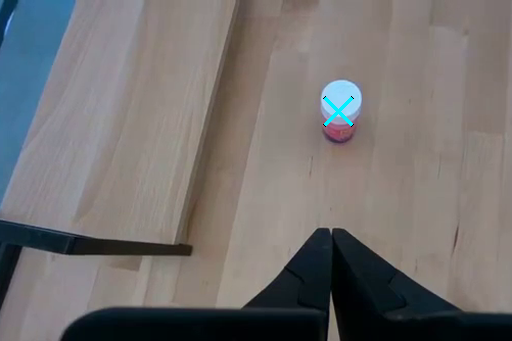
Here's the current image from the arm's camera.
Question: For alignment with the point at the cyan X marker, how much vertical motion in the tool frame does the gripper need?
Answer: up by 1.6cm

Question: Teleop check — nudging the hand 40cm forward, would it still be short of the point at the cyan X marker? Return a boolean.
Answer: false

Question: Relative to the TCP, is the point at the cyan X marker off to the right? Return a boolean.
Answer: true

